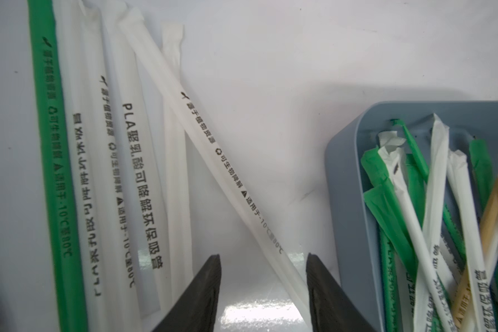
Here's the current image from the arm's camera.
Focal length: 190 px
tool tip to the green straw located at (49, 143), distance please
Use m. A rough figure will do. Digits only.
0.13

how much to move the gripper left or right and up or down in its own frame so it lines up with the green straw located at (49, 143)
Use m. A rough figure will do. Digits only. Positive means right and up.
-0.12, 0.05

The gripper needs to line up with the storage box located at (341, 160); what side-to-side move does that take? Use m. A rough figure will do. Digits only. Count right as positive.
0.05

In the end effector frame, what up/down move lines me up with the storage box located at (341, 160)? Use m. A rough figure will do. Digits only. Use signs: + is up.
0.04

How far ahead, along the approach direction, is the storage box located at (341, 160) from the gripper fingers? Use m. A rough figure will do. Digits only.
0.04

